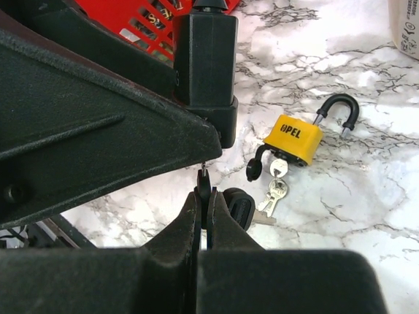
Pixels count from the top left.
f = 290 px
[INFO] the key at 202,178 depth value: 14.2 centimetres.
[INFO] the spot at pixel 272,31 minus the spot at pixel 136,1 depth: 4.5 centimetres.
[INFO] closer: the spot at pixel 127,235 or the spot at pixel 265,148: The spot at pixel 265,148.
[INFO] camera range to the yellow padlock at 295,139: 26.3 centimetres.
[INFO] the spot at pixel 12,120 camera distance: 9.2 centimetres.
[INFO] far object the spot at pixel 334,26 vs the spot at pixel 63,126: The spot at pixel 334,26.
